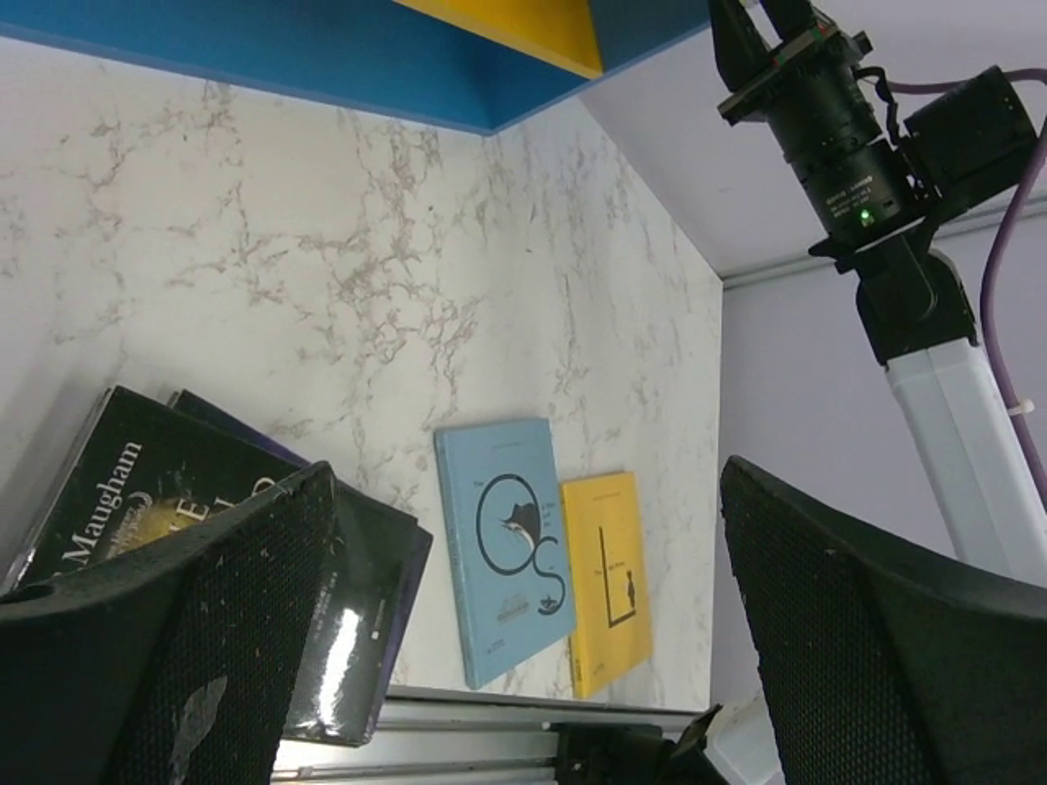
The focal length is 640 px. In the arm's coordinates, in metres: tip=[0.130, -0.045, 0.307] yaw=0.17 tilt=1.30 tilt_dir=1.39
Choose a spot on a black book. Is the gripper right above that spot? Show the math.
Black book: at (151, 473)
Going straight down, the gripper lands at: (101, 517)
Offset right in the picture ≈ 0.019 m
Offset up in the picture ≈ 0.024 m
Picture right, in the arm's axes = (cos(yaw), sin(yaw)) = (cos(0.17), sin(0.17)) = (0.986, 0.169)
Picture up, in the arm's axes = (-sin(yaw), cos(yaw)) = (-0.169, 0.986)
Move = offset right × picture right + offset up × picture up = 0.019 × (0.986, 0.169) + 0.024 × (-0.169, 0.986) = (0.015, 0.027) m
New position = tip + move = (0.130, -0.045) + (0.015, 0.027) = (0.145, -0.018) m
Length of the move = √(0.015² + 0.027²) = 0.031 m
Lined up (within 0.02 m)? 0.031 ≥ 0.02, so no
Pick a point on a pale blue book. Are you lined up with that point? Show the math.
Pale blue book: at (511, 568)
Going straight down, the gripper lands at: (101, 517)
Offset right in the picture ≈ 0.340 m
Offset up in the picture ≈ -0.027 m
Picture right, in the arm's axes = (cos(yaw), sin(yaw)) = (cos(0.17), sin(0.17)) = (0.986, 0.169)
Picture up, in the arm's axes = (-sin(yaw), cos(yaw)) = (-0.169, 0.986)
Move = offset right × picture right + offset up × picture up = 0.340 × (0.986, 0.169) + (-0.027) × (-0.169, 0.986) = (0.340, 0.031) m
New position = tip + move = (0.130, -0.045) + (0.340, 0.031) = (0.470, -0.014) m
Length of the move = √(0.340² + 0.031²) = 0.341 m
Lined up (within 0.02 m)? 0.341 ≥ 0.02, so no
